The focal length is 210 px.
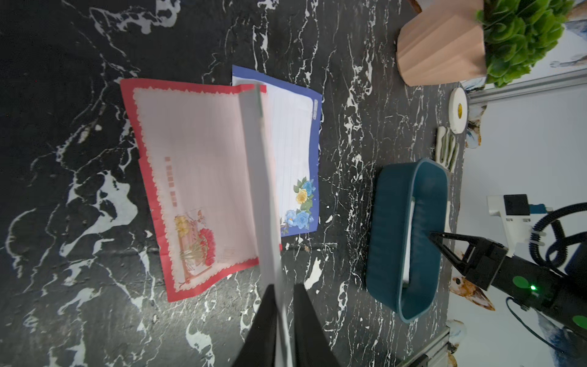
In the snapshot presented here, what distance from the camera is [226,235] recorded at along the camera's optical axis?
0.630ft

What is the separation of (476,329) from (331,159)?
771 millimetres

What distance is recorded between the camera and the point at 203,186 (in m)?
0.18

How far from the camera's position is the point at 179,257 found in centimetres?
16.9

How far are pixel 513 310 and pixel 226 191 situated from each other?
862 mm

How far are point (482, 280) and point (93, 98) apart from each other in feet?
1.66

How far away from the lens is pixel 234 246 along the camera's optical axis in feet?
0.64

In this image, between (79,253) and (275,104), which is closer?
(79,253)

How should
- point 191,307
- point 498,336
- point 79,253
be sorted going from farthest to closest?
point 498,336, point 191,307, point 79,253

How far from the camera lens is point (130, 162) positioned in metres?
0.15

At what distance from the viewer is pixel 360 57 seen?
12.35 inches

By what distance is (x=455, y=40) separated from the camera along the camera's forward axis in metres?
0.29

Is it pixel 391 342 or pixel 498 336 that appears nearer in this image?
pixel 391 342

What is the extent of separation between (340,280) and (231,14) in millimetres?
342

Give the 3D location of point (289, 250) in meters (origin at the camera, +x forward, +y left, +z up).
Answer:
(0.250, -0.003, -0.081)

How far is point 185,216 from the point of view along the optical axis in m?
0.17

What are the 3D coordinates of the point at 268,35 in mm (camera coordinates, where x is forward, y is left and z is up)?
(217, 20, 142)

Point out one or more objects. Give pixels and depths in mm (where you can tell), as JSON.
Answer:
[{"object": "red-bordered sheet", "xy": [190, 178], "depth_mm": 172}, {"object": "blue-bordered sheet", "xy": [292, 143], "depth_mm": 238}, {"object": "white sheet", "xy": [258, 178]}, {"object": "table", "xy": [95, 95], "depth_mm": 141}]
